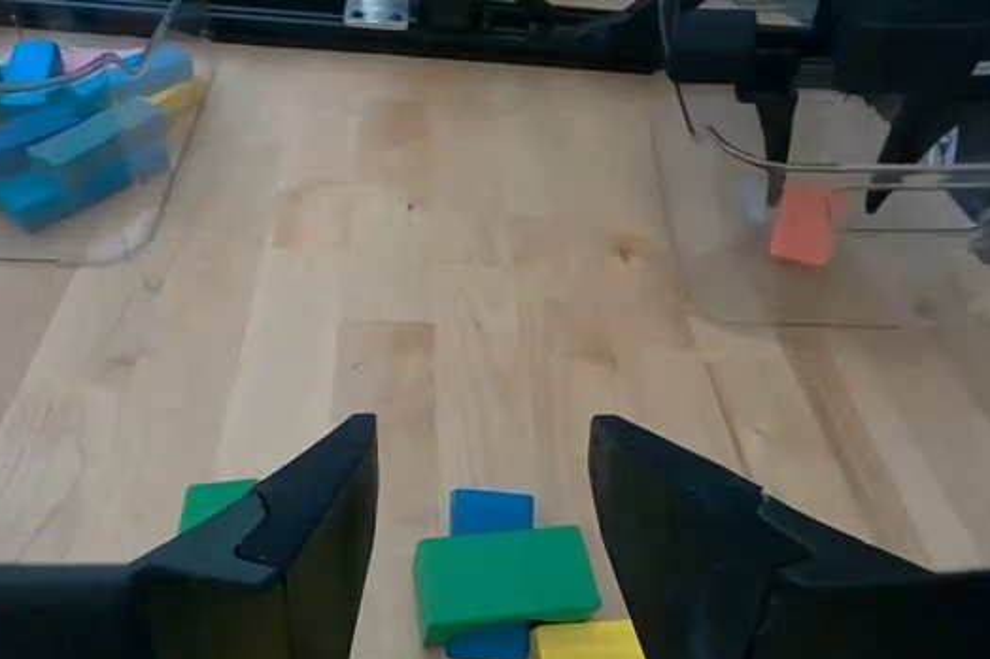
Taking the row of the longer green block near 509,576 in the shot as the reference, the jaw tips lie above it.
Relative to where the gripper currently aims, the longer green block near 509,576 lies 1.7 centimeters right and 9.1 centimeters down.
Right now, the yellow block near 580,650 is 13.9 centimeters from the gripper tips.
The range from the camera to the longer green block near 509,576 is 21.0 centimeters.
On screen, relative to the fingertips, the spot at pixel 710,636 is lower.
